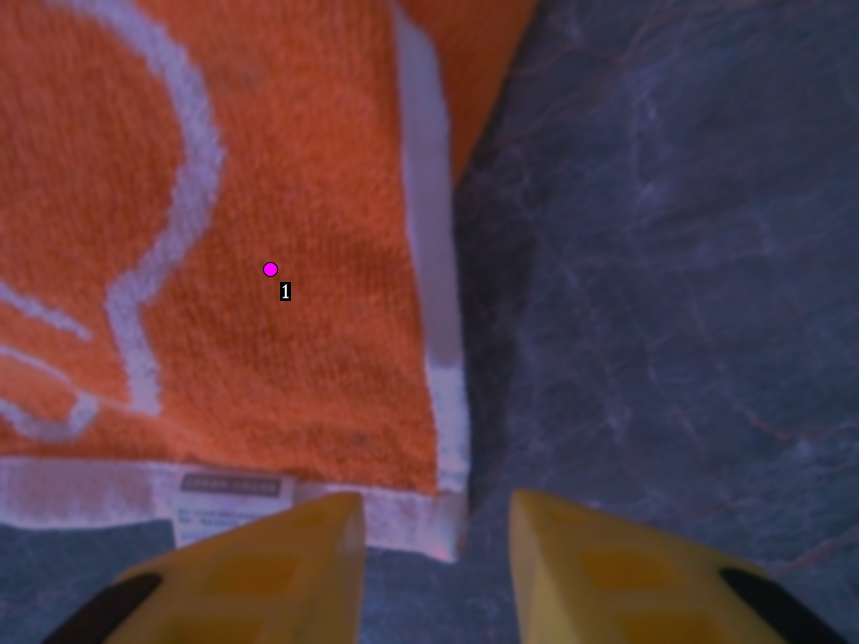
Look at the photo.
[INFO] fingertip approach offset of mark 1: 3cm
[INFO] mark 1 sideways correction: left 3cm
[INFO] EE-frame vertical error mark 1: up 3cm
